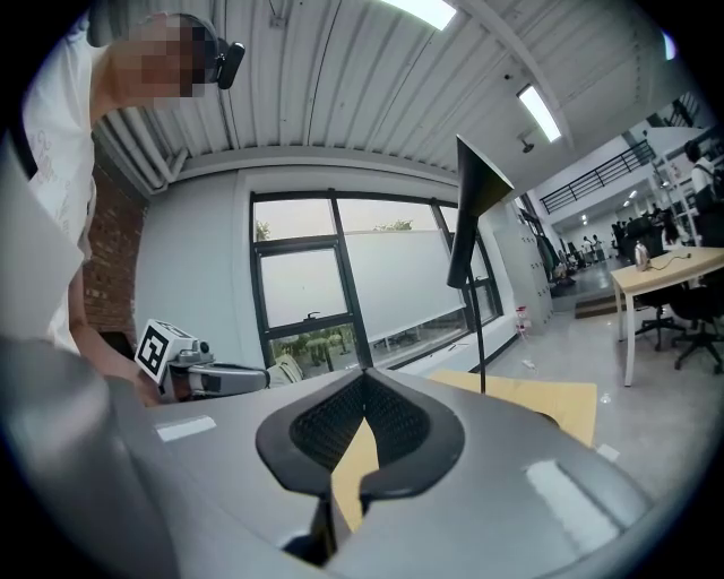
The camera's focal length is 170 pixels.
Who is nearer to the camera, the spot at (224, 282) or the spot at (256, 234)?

spot at (224, 282)

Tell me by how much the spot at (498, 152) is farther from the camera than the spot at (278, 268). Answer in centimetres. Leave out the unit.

26

